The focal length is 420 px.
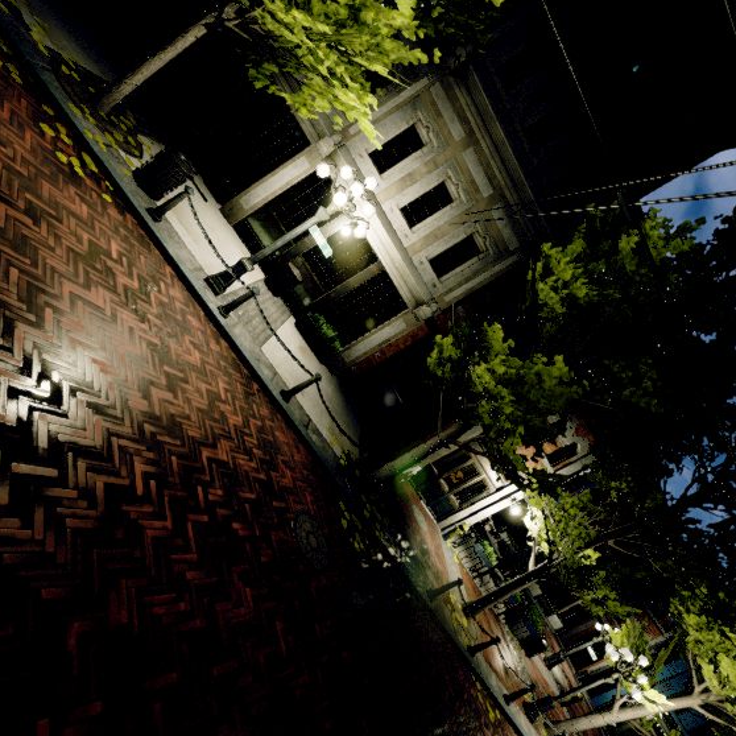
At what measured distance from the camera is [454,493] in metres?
15.6

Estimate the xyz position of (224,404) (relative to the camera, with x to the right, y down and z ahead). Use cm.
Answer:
(-220, 55, 660)

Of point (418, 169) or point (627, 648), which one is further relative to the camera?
point (627, 648)

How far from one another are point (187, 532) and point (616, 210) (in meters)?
9.26

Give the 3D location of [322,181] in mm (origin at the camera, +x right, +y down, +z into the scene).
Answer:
(-1205, -4990, 11161)

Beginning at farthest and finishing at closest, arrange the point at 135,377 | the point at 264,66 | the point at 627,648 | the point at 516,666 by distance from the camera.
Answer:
the point at 516,666
the point at 627,648
the point at 264,66
the point at 135,377

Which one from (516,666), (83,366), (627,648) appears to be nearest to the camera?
(83,366)

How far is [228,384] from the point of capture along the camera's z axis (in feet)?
23.1

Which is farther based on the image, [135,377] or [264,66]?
[264,66]

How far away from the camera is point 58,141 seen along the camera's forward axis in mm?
6276

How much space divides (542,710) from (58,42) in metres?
19.4

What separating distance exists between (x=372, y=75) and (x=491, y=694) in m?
15.8

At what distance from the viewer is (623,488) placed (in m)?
11.5

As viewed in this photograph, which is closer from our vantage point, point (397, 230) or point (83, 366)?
point (83, 366)

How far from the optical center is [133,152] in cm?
812

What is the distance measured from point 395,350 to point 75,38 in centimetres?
1013

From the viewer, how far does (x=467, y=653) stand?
33.7ft

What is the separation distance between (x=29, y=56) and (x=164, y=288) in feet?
13.3

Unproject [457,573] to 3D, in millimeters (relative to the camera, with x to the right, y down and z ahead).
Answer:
(2872, 6570, 13673)

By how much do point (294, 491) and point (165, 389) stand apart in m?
2.80

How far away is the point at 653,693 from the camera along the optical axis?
11170 mm

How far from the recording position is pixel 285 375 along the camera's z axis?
30.2ft

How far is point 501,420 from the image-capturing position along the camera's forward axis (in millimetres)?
7844
